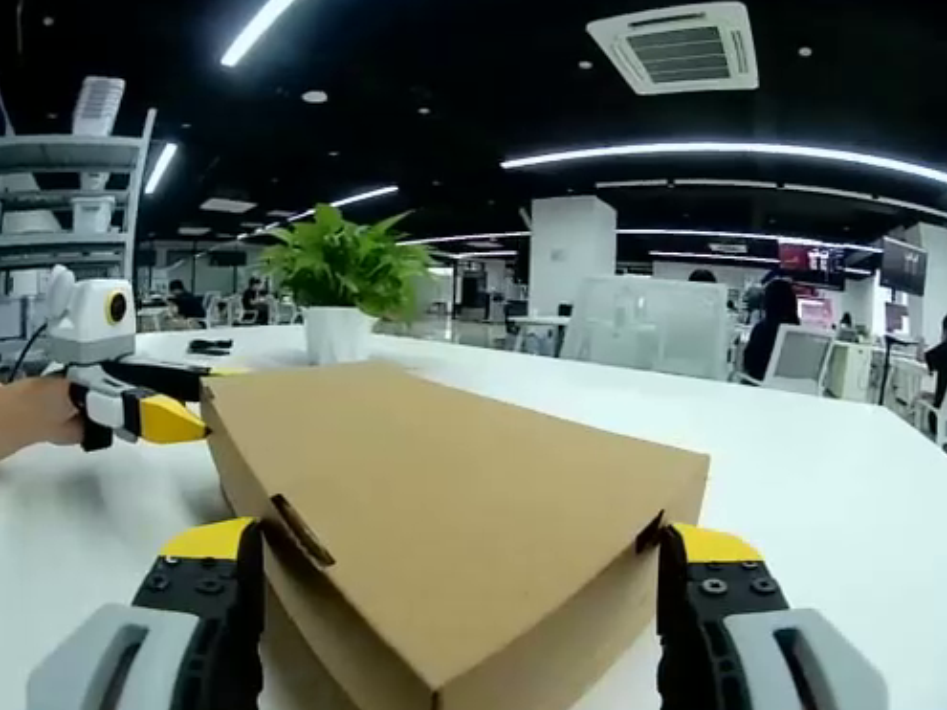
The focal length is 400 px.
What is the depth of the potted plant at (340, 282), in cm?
81.5
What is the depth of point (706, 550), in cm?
7.8
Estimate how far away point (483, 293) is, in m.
5.29
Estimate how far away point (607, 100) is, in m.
2.62
